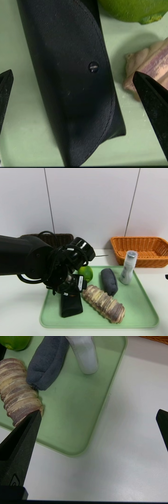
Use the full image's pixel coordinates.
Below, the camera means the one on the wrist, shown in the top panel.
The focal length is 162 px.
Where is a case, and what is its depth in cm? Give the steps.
Pixel: (71, 51)
Opposite edges: (37, 80), (109, 62)
Span in pixels = sqrt((109 - 37)^2 + (80 - 62)^2) = 74 px
True span: about 6.6 cm
Distance = focal length * true span / span in pixels = 162 * 6.6 / 74 = 14.4 cm
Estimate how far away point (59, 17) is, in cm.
13.1
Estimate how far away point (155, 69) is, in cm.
13.1
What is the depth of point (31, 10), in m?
0.131
